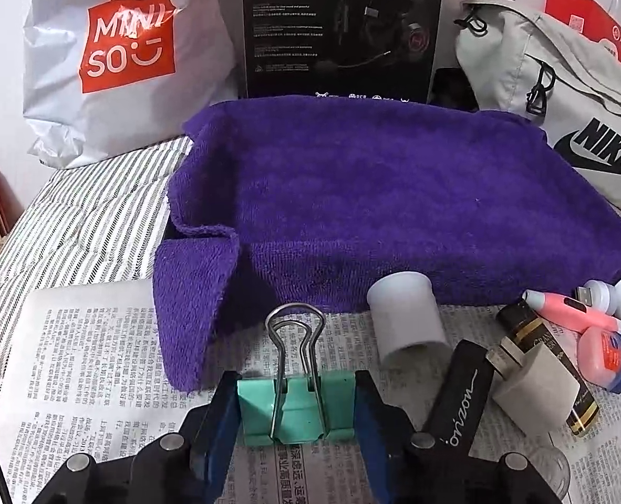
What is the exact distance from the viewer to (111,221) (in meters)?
0.201

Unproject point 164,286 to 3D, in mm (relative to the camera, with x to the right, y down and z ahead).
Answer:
(-56, 12, 113)

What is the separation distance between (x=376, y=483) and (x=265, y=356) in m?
0.076

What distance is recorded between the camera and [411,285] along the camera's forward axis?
4.91 inches

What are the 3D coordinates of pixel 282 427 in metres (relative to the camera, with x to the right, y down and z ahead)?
(-0.009, 0.060, 0.099)

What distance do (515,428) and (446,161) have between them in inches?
8.68

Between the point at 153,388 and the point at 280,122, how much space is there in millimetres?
236

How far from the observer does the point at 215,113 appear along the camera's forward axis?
0.806 feet

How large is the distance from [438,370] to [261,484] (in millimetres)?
87

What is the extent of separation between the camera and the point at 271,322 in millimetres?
133

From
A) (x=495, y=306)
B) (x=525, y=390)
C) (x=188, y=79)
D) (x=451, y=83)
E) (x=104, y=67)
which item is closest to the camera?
(x=525, y=390)

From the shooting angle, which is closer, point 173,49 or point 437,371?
point 437,371

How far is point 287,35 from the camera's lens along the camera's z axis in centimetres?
28.0

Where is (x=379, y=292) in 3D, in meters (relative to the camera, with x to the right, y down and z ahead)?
(0.028, 0.016, 0.128)

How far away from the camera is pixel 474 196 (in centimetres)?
22.2

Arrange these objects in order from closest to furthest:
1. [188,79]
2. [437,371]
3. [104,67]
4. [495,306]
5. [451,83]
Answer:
[437,371], [495,306], [104,67], [188,79], [451,83]

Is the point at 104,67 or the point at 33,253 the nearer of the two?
the point at 33,253

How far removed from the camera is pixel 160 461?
5.8 centimetres

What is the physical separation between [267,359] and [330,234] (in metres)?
0.081

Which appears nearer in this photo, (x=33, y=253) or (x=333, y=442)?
(x=333, y=442)

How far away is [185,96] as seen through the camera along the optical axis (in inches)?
10.48

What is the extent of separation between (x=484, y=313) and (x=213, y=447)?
14.3 centimetres

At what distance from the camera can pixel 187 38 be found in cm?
21.8
